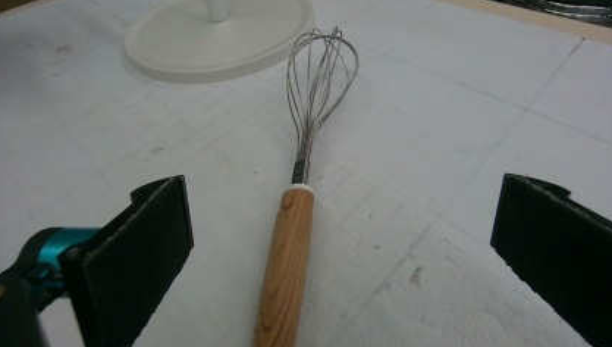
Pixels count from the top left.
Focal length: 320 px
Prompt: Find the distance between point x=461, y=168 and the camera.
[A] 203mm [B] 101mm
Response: A

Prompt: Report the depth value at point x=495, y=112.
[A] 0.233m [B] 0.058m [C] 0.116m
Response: A

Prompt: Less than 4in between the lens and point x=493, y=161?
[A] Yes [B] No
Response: B

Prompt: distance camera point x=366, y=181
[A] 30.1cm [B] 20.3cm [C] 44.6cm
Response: B

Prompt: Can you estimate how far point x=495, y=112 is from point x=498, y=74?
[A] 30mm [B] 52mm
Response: B

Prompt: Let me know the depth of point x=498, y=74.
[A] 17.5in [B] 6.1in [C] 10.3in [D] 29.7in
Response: C

